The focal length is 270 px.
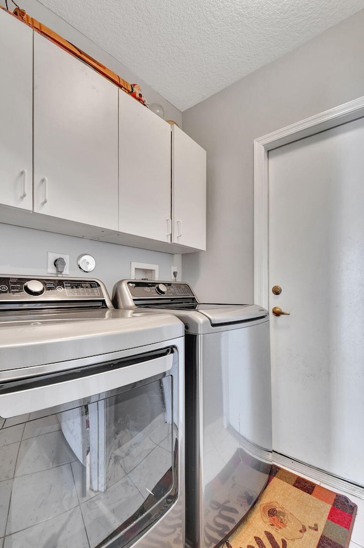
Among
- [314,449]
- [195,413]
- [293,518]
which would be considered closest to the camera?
[195,413]

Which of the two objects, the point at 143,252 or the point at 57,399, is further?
the point at 143,252

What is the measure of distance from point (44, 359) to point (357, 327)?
1599 mm

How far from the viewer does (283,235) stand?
1.79m

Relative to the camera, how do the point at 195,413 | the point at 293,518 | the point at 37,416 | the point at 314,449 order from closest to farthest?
the point at 37,416 → the point at 195,413 → the point at 293,518 → the point at 314,449

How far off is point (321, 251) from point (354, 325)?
468 mm

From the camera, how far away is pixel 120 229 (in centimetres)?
144

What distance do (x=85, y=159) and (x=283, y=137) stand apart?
4.16ft

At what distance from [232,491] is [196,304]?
0.93 m

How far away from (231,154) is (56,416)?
1.97 m

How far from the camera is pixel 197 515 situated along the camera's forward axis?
990 mm

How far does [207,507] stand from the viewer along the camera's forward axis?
1.01 meters

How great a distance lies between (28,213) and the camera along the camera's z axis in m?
1.14

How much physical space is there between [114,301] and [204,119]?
1.67m

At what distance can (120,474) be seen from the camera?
2.58ft

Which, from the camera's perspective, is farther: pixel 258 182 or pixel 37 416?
pixel 258 182

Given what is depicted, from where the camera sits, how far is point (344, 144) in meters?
1.59

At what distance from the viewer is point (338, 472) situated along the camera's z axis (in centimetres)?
151

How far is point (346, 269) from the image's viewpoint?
155 cm

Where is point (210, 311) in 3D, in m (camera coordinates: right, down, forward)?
(0.12, 0.16, 1.15)

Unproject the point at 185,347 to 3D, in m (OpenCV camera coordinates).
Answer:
(0.01, 0.29, 1.04)

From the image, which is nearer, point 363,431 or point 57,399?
point 57,399

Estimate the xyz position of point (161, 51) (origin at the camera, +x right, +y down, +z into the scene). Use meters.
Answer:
(-0.13, -1.44, 1.72)
